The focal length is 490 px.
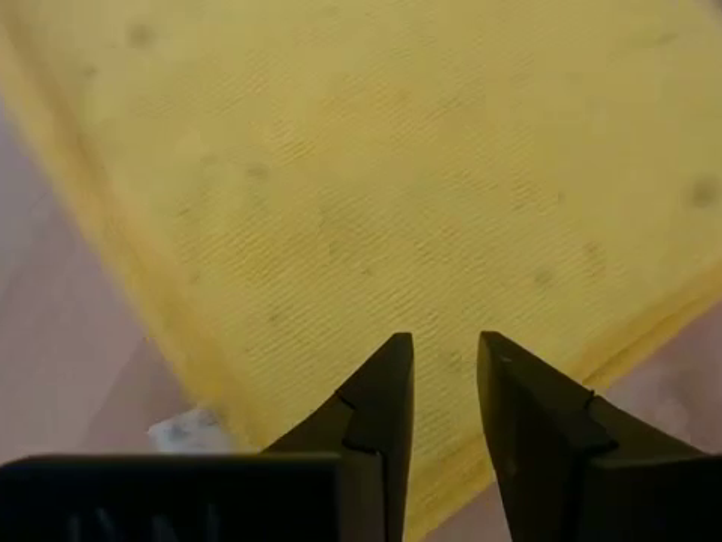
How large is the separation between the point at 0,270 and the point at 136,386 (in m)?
0.060

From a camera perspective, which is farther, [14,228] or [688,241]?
[14,228]

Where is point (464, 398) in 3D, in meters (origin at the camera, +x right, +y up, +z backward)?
(0.029, -0.036, -0.134)

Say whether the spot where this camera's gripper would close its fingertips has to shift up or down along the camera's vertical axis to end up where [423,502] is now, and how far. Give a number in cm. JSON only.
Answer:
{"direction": "down", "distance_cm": 4.3}

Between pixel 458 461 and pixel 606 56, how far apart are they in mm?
133

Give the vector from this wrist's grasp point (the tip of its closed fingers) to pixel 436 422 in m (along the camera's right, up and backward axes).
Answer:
(0.004, -0.022, -0.025)

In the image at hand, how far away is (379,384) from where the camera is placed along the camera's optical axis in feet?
0.253

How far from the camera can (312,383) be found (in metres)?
0.140

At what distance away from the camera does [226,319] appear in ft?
0.483

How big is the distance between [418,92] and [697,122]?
3.42 inches

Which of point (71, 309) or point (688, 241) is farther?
point (71, 309)

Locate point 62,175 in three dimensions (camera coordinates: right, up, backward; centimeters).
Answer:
(-9.7, 3.1, -16.4)

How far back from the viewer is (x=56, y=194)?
16.4 centimetres

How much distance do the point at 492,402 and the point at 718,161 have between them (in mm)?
116

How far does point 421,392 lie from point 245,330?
54 mm

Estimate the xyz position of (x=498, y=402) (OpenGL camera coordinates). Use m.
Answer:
(0.024, -0.022, -0.081)

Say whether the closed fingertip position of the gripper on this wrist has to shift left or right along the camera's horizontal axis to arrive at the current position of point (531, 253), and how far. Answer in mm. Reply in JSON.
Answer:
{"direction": "right", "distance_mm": 33}

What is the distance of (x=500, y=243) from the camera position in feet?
0.464

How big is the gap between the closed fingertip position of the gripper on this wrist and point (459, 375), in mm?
30

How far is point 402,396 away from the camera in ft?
0.245

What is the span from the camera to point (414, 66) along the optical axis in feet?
0.514

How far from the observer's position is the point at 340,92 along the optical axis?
0.158 m

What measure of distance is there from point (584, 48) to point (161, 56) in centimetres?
14.0

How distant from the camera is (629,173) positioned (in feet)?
0.464

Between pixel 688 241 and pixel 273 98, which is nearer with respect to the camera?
pixel 688 241
